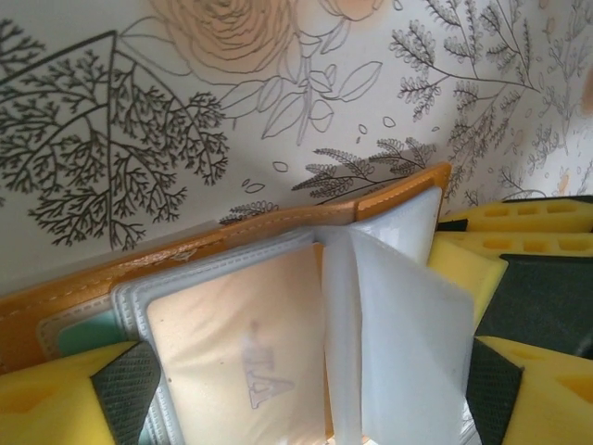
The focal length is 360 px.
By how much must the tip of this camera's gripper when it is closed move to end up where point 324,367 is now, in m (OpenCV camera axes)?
(0.008, 0.020, 0.043)

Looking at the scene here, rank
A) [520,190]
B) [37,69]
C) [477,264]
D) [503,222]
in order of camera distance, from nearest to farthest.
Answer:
[37,69]
[477,264]
[503,222]
[520,190]

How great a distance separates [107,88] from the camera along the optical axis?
0.249 ft

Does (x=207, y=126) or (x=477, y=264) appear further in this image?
(x=477, y=264)

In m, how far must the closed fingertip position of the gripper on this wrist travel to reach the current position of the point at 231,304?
0.03

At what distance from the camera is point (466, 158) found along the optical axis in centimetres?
16.8

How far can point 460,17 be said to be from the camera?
0.14m

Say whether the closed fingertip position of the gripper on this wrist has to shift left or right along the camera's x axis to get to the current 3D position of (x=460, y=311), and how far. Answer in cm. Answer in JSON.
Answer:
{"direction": "right", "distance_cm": 3.6}

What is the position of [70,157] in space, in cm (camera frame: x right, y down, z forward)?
(-4.9, -1.4, 7.6)

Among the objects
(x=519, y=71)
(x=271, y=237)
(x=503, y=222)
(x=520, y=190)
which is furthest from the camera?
(x=520, y=190)

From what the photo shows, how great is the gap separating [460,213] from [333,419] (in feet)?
0.35

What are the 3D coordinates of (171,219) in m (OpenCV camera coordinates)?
(-0.033, -0.001, 0.093)

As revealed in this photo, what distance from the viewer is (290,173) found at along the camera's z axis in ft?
0.36

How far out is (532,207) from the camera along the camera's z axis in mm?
155

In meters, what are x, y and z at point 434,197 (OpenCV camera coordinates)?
(0.052, -0.010, 0.139)

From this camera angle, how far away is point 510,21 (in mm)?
156

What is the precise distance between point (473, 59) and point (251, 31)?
0.10 meters

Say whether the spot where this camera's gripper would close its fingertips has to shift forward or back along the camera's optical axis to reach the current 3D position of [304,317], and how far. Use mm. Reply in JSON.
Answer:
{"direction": "forward", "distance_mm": 29}

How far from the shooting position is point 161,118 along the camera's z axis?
3.31 inches

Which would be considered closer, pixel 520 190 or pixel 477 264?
pixel 477 264

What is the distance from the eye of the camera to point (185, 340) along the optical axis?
0.10 m

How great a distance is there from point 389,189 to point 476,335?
0.07 metres

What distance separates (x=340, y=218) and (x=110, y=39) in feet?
0.26

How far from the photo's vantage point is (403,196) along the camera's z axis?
133 millimetres

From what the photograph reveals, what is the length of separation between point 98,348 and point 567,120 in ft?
0.90

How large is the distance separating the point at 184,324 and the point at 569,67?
9.55 inches

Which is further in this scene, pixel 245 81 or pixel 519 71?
pixel 519 71
